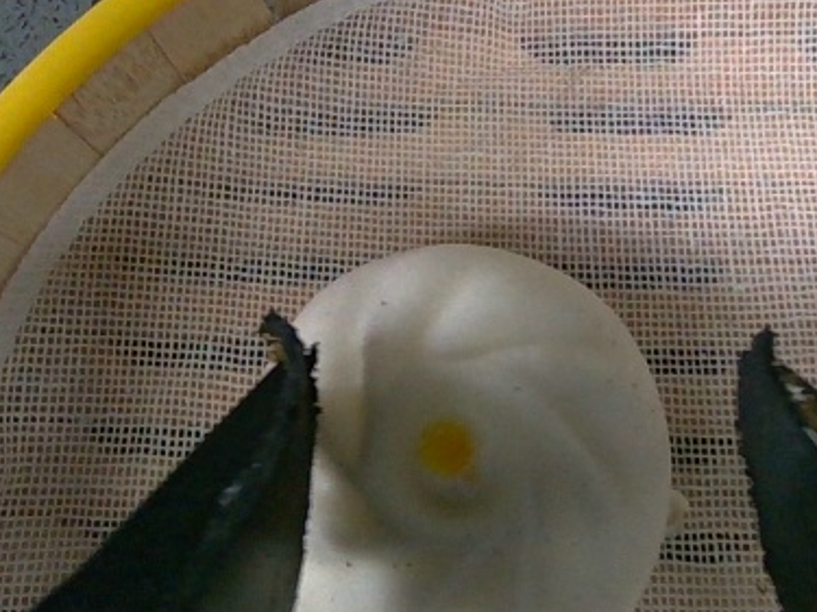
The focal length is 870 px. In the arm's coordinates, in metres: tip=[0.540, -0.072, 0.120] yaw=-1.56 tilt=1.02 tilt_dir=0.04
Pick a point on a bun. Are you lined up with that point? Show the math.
Bun: at (473, 469)
Spot straight below the gripper: (514, 383)
Offset right in the image ~ -0.005 m
Offset up in the image ~ -0.010 m
Image right, in the arm's axes = (cos(yaw), sin(yaw)) = (cos(-1.56), sin(-1.56)) = (0.011, -1.000)
Image up, in the arm's axes = (-sin(yaw), cos(yaw)) = (1.000, 0.011)
Move = offset right * image right + offset up * image up = -0.005 * (0.011, -1.000) + (-0.010) * (1.000, 0.011) = (-0.010, 0.005) m
Target = tip + move = (0.540, -0.072) + (-0.010, 0.005) = (0.530, -0.067) m
Length of the move = sqrt((-0.010)**2 + 0.005**2) = 0.011 m
Lined up (within 0.02 m)? 0.011 < 0.02, so yes
